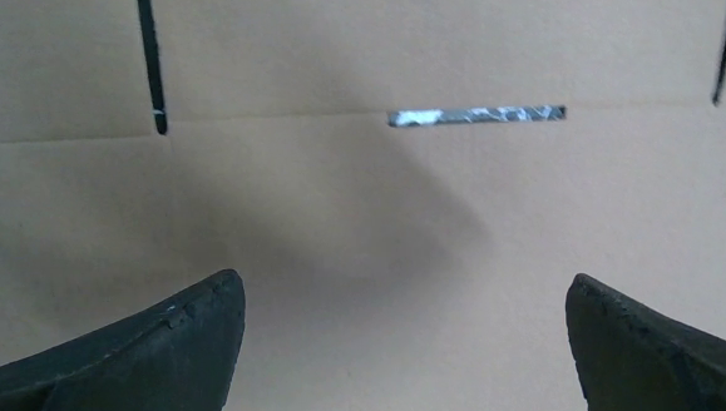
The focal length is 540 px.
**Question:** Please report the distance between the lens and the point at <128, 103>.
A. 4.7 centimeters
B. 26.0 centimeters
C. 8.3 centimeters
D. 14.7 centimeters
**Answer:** D.

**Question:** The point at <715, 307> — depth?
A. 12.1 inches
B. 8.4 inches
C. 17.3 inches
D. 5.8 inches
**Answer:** B.

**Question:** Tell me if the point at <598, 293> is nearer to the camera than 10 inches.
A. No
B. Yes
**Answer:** B.

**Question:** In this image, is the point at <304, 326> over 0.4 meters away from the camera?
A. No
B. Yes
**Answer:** A.

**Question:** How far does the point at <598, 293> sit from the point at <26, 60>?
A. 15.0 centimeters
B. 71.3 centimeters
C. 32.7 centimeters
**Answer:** A.

